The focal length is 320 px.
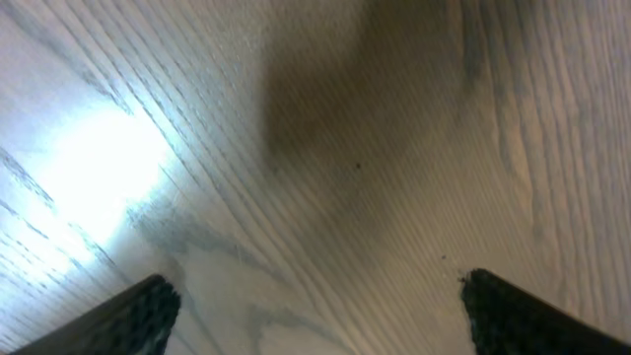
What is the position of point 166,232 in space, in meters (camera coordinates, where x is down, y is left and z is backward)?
(0.033, 0.094, -0.196)

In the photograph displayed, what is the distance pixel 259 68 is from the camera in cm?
17.8

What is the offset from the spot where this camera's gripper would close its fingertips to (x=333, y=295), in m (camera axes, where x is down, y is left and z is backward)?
(0.055, -0.013, -0.146)

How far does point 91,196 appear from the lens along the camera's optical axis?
18.0cm

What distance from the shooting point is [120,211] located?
0.611ft

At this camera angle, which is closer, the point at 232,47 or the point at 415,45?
the point at 232,47

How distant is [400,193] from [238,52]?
0.456ft

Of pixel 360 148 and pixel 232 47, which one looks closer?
pixel 232 47

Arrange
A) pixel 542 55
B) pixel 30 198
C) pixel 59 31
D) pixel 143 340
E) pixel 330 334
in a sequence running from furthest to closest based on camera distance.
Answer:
pixel 330 334 > pixel 542 55 > pixel 30 198 > pixel 59 31 > pixel 143 340

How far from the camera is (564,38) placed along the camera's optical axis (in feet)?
0.704

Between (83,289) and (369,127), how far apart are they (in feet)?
0.673

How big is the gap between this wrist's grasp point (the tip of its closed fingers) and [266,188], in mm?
114

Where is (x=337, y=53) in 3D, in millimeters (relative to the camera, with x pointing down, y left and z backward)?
(-72, -11, -185)

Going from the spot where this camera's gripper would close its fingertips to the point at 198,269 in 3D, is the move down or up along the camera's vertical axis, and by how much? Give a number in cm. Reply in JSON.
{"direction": "down", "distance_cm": 2.7}

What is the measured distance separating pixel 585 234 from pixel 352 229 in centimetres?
22.2

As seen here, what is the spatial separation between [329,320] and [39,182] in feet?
0.684

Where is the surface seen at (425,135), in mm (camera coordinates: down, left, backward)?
(-28, -72, -215)

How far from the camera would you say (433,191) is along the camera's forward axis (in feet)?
0.759

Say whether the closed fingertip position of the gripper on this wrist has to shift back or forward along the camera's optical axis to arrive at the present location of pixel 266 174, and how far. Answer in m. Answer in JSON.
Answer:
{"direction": "forward", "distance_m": 0.103}

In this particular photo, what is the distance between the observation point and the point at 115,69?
0.163 metres

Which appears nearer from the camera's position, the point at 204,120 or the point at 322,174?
the point at 204,120

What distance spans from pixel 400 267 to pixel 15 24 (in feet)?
0.879

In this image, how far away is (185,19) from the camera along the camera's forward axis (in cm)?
16.2

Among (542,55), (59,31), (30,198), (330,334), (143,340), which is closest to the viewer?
(143,340)

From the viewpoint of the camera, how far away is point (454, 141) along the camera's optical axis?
0.727 ft

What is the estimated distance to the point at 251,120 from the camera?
18.6 cm

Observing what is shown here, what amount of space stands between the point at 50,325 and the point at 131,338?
17.9cm
